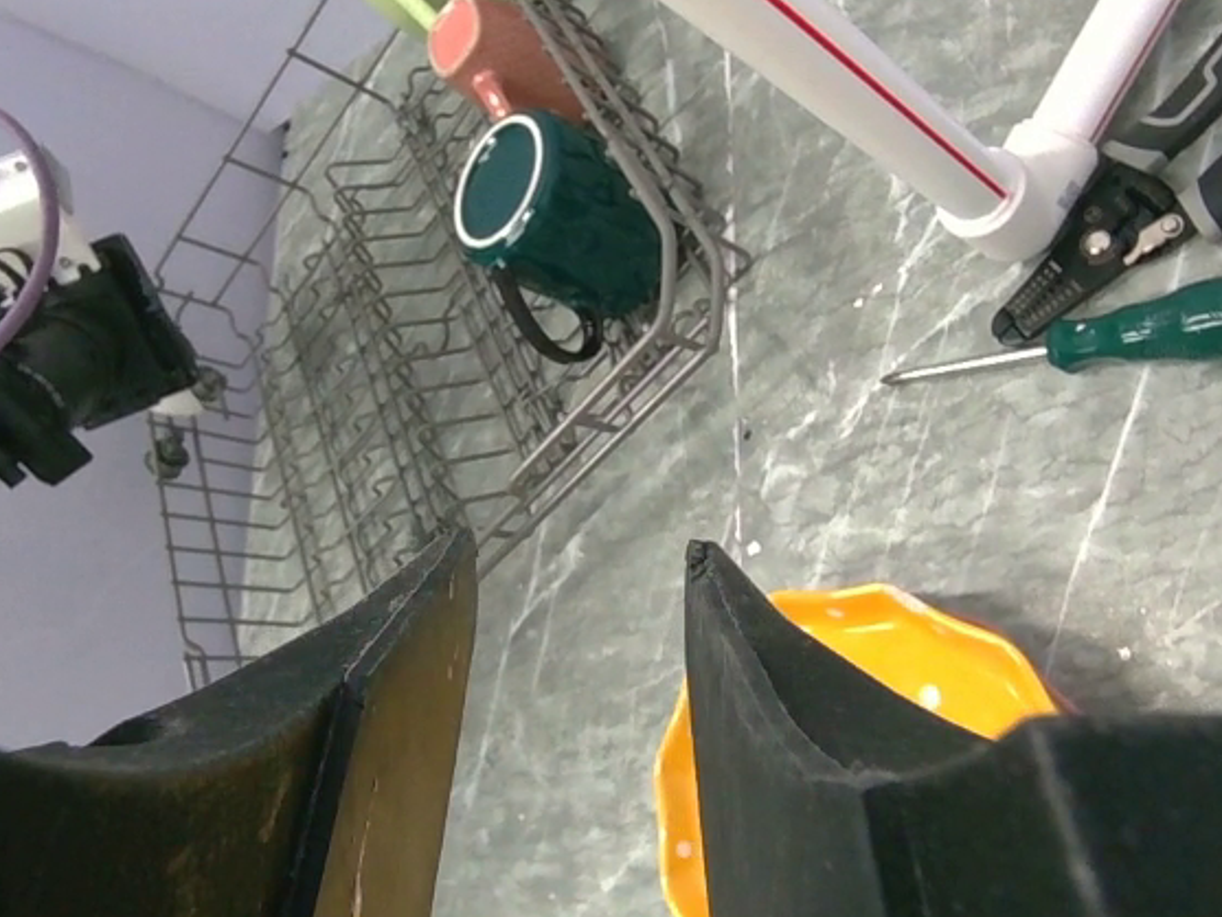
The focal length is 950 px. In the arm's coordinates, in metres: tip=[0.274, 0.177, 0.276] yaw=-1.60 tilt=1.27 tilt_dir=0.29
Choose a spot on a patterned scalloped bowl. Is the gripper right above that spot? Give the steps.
Patterned scalloped bowl: at (940, 661)
Where the gripper would land: (1141, 634)
Offset right in the image ~ -0.057 m
Offset up in the image ~ -0.009 m
Image right, in the arm's axes = (cos(yaw), sin(yaw)) = (cos(-1.60), sin(-1.60)) = (-0.029, -1.000)
Image up, in the arm's axes = (-sin(yaw), cos(yaw)) = (1.000, -0.029)
Move = offset right * image right + offset up * image up = -0.057 * (-0.029, -1.000) + (-0.009) * (1.000, -0.029) = (-0.007, 0.057) m
New position = tip + move = (0.274, 0.177) + (-0.007, 0.057) = (0.267, 0.234) m
Distance to move = sqrt((-0.007)**2 + 0.057**2) = 0.057 m
Lined up (within 0.02 m)? 0.057 >= 0.02, so no
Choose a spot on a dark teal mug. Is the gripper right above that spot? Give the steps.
Dark teal mug: at (551, 222)
Where the gripper would land: (1141, 634)
Offset right in the image ~ -0.201 m
Offset up in the image ~ 0.194 m
Image right, in the arm's axes = (cos(yaw), sin(yaw)) = (cos(-1.60), sin(-1.60)) = (-0.029, -1.000)
Image up, in the arm's axes = (-sin(yaw), cos(yaw)) = (1.000, -0.029)
Move = offset right * image right + offset up * image up = -0.201 * (-0.029, -1.000) + 0.194 * (1.000, -0.029) = (0.200, 0.195) m
New position = tip + move = (0.274, 0.177) + (0.200, 0.195) = (0.474, 0.372) m
Distance to move = sqrt(0.200**2 + 0.195**2) = 0.279 m
Lined up (within 0.02 m)? 0.279 >= 0.02, so no
